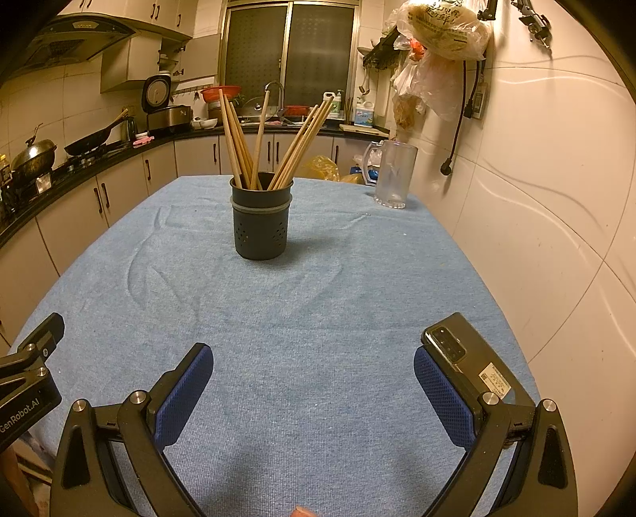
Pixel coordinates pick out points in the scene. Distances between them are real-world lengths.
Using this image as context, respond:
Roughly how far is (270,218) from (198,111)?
6.756 ft

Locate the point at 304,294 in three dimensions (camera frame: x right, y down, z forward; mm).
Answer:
(-11, 23, 278)

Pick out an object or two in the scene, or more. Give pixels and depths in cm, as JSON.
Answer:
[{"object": "table", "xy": [318, 302], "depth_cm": 27.1}, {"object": "chopstick holder", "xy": [261, 216], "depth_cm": 28.2}]

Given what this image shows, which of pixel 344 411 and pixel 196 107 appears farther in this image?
pixel 196 107

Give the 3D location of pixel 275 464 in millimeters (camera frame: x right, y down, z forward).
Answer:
(-27, 134, 133)

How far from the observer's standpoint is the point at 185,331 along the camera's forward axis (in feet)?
0.71

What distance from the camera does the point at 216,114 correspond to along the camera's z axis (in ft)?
4.73

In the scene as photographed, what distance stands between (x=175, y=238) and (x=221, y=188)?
9.29 inches

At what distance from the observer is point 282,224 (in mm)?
307

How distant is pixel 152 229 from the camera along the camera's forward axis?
0.37m

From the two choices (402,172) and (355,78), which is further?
(355,78)

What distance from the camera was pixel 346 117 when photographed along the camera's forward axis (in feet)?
5.22

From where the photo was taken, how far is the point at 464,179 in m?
0.56

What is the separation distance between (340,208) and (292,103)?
69.44 inches

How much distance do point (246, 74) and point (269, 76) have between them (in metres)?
0.20

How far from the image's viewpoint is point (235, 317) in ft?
0.79

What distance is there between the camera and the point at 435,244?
409 mm

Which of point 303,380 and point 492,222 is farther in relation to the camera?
point 492,222
